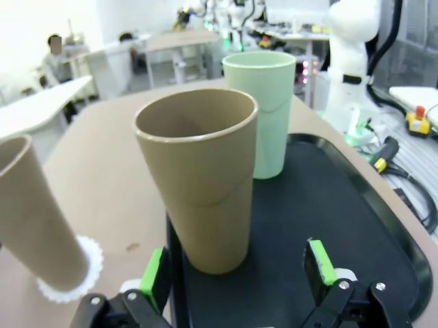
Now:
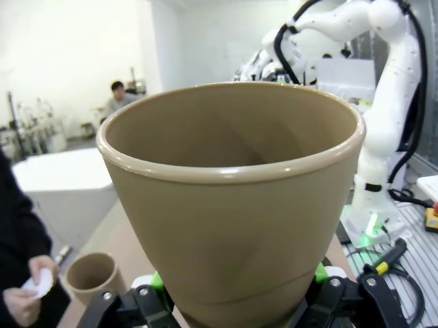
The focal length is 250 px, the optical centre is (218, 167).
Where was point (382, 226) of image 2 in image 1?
[366, 125]
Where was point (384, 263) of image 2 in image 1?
[382, 159]
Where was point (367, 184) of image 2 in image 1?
[345, 76]
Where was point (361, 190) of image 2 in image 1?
[339, 84]
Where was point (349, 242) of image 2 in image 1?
hidden
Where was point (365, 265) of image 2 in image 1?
hidden
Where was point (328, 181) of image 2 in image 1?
on the gripper
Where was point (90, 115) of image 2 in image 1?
[29, 78]
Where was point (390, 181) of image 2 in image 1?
[369, 74]
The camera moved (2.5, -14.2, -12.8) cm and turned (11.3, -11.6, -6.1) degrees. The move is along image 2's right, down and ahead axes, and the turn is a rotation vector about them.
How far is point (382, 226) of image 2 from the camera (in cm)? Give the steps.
Same point in image 1: (366, 125)
Lens distortion: too large to triangulate
Depth by eye ~ 66.3 cm
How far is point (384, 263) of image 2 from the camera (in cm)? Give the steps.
Same point in image 1: (382, 159)
Lens distortion: too large to triangulate
Depth by eye ~ 53.9 cm
